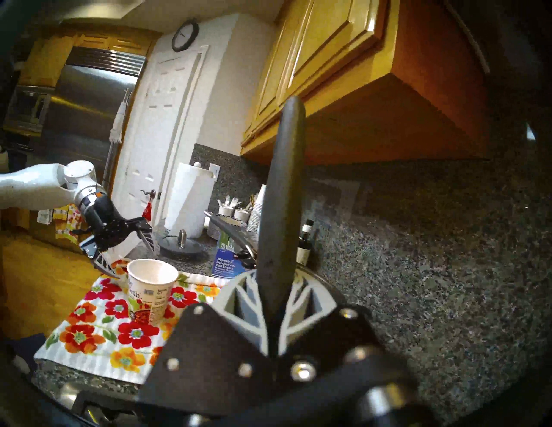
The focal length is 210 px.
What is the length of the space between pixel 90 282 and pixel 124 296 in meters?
1.768

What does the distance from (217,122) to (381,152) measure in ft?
4.043

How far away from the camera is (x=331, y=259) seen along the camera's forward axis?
69.2 cm

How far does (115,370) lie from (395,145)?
24.92 inches

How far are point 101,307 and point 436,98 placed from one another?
63.1cm

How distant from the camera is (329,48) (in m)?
0.349

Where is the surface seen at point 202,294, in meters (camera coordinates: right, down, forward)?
(-0.165, 0.197, 0.482)

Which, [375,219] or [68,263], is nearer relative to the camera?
[375,219]

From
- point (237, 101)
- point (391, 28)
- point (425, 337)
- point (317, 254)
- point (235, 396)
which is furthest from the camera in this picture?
point (237, 101)

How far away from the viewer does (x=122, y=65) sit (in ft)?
5.645

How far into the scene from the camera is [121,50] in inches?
66.02

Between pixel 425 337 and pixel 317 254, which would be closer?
pixel 425 337

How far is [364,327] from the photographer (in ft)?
0.222

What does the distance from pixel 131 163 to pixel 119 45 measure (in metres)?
1.275

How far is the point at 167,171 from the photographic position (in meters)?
1.511

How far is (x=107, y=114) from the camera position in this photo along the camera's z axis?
177.1 centimetres

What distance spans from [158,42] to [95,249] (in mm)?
2383

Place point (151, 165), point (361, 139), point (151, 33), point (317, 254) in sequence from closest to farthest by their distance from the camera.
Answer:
1. point (361, 139)
2. point (317, 254)
3. point (151, 165)
4. point (151, 33)

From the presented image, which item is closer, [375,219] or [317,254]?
[375,219]

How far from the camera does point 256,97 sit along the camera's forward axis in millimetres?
1278

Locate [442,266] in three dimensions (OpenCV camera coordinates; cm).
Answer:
(32.3, 10.5, 35.5)

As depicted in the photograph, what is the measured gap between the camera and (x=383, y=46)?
23.2cm

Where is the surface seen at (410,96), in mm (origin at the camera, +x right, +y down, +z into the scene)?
(182, -152, 246)
